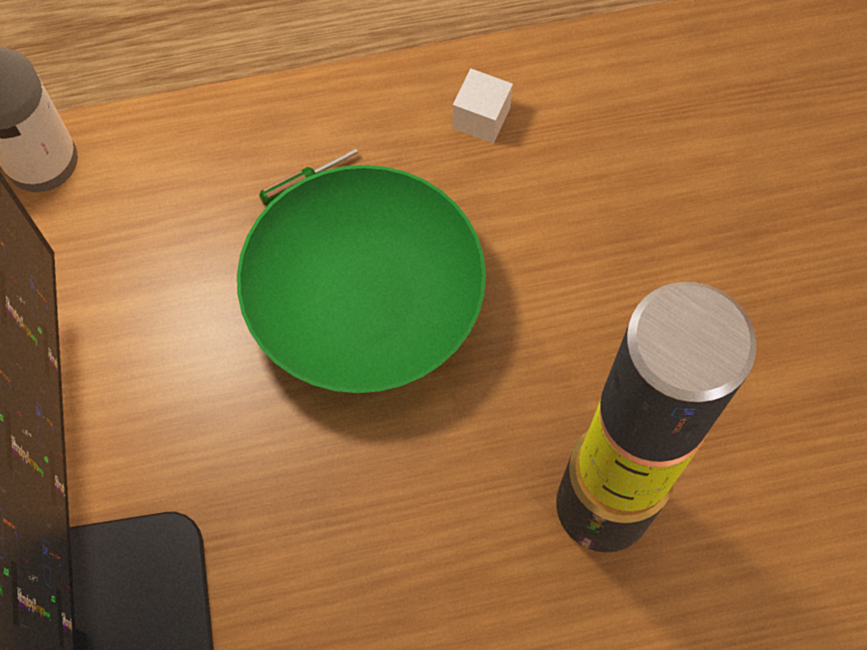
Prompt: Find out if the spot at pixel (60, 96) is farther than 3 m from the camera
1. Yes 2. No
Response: 2

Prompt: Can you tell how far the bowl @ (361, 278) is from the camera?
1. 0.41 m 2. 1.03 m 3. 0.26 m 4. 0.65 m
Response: 2

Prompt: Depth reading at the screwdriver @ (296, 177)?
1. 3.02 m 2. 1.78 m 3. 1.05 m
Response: 3

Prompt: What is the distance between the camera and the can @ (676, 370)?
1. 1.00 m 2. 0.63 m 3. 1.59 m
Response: 2

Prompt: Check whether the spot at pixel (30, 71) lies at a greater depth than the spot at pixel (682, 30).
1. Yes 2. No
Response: 2

